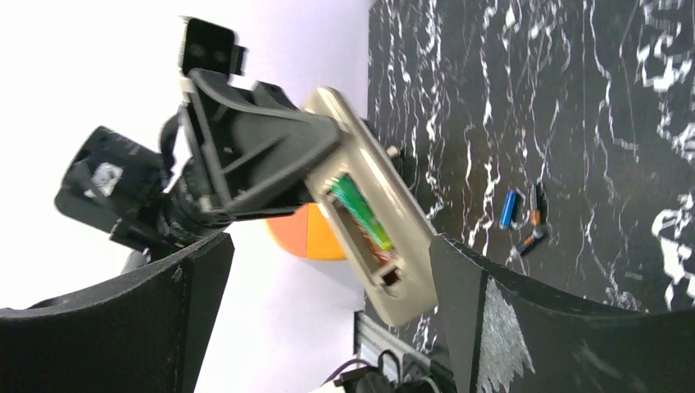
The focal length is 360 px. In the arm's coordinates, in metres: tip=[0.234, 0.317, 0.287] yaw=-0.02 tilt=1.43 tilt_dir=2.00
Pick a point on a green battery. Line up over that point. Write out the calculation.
Green battery: at (361, 213)
Spot straight below the gripper: (407, 244)
Gap right in the image ≈ -0.016 m
Gap up in the image ≈ 0.017 m
Image right, in the arm's axes = (cos(yaw), sin(yaw)) = (cos(-0.02), sin(-0.02)) = (1.000, -0.020)
Image up, in the arm's axes = (-sin(yaw), cos(yaw)) = (0.020, 1.000)
Move = gap right * image right + gap up * image up = -0.016 * (1.000, -0.020) + 0.017 * (0.020, 1.000) = (-0.016, 0.017) m
New position = tip + move = (0.234, 0.317) + (-0.016, 0.017) = (0.218, 0.334) m
Length of the move = sqrt((-0.016)^2 + 0.017^2) = 0.023 m
Lined up before moving (within 0.02 m)? 0.023 >= 0.02, so no
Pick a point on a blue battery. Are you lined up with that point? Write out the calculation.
Blue battery: at (509, 209)
Spot straight below the gripper: (407, 244)
Gap right in the image ≈ -0.165 m (as if seen from straight overhead; perspective puts the point's pixel right of the landing spot)
Gap up in the image ≈ 0.063 m
Image right, in the arm's axes = (cos(yaw), sin(yaw)) = (cos(-0.02), sin(-0.02)) = (1.000, -0.020)
Image up, in the arm's axes = (-sin(yaw), cos(yaw)) = (0.020, 1.000)
Move = gap right * image right + gap up * image up = -0.165 * (1.000, -0.020) + 0.063 * (0.020, 1.000) = (-0.164, 0.066) m
New position = tip + move = (0.234, 0.317) + (-0.164, 0.066) = (0.070, 0.383) m
Length of the move = sqrt((-0.164)^2 + 0.066^2) = 0.177 m
Lined up (within 0.02 m)? 0.177 >= 0.02, so no
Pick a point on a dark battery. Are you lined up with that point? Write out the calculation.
Dark battery: at (529, 243)
Spot straight below the gripper: (407, 244)
Gap right in the image ≈ -0.143 m (as if seen from straight overhead; perspective puts the point's pixel right of the landing spot)
Gap up in the image ≈ 0.022 m
Image right, in the arm's axes = (cos(yaw), sin(yaw)) = (cos(-0.02), sin(-0.02)) = (1.000, -0.020)
Image up, in the arm's axes = (-sin(yaw), cos(yaw)) = (0.020, 1.000)
Move = gap right * image right + gap up * image up = -0.143 * (1.000, -0.020) + 0.022 * (0.020, 1.000) = (-0.143, 0.025) m
New position = tip + move = (0.234, 0.317) + (-0.143, 0.025) = (0.091, 0.342) m
Length of the move = sqrt((-0.143)^2 + 0.025^2) = 0.145 m
Lined up (within 0.02 m)? 0.145 >= 0.02, so no
